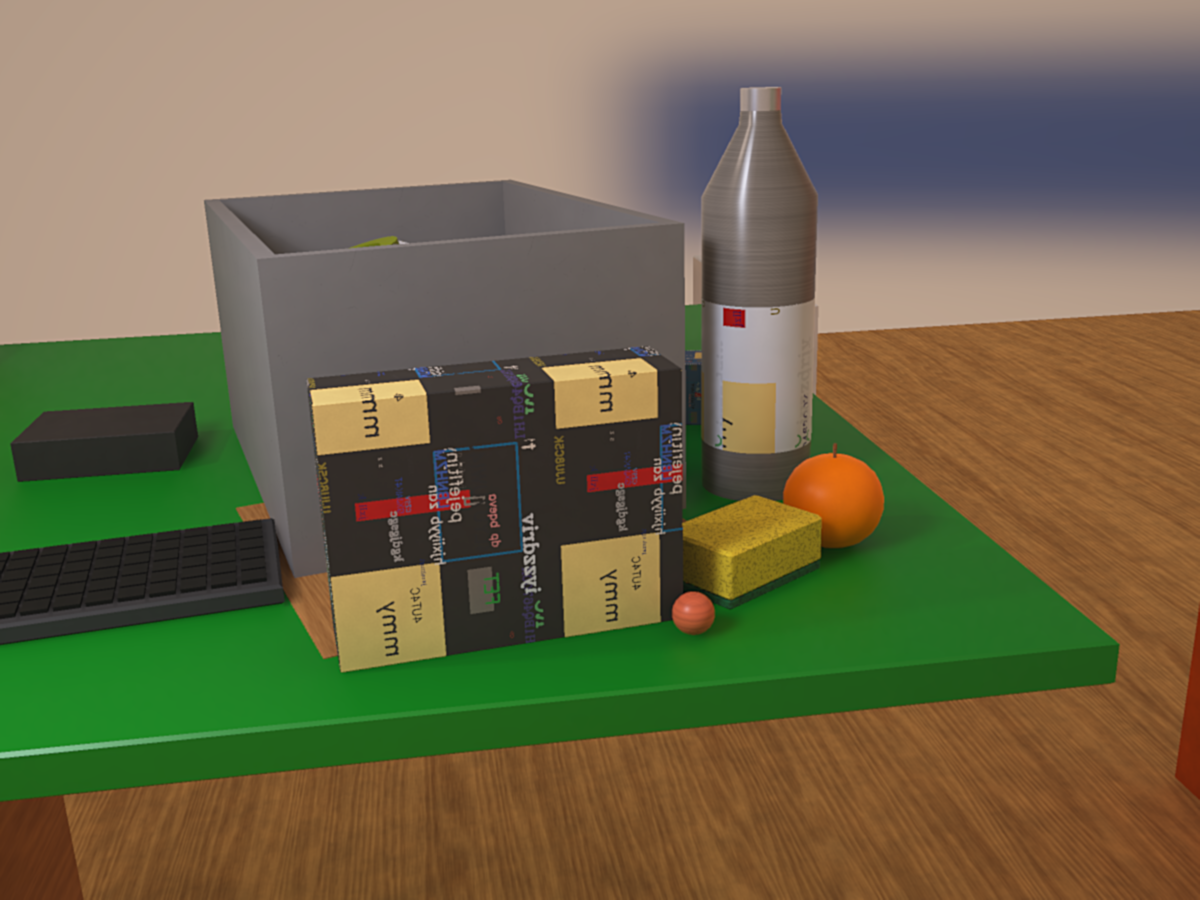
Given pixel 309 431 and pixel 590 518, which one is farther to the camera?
pixel 309 431

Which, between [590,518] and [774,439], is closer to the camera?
[590,518]

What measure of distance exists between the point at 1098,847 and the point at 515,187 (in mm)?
1547

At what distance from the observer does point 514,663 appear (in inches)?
27.36

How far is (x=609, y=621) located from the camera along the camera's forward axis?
72.8 centimetres

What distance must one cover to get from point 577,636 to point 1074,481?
3.292 m

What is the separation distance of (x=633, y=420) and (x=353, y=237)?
560 millimetres

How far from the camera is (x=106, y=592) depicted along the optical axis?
0.763m

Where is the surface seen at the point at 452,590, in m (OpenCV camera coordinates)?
(-0.086, 0.082, 0.692)

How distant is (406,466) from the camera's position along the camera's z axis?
662 millimetres

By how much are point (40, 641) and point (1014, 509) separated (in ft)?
10.281

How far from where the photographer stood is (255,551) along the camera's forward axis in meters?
0.821

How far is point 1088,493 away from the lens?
11.697 ft

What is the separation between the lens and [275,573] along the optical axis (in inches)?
31.19

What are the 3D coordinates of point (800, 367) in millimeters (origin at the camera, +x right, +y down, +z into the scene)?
(154, -63, 912)

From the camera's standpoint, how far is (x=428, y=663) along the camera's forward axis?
698 millimetres

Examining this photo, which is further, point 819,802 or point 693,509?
point 819,802
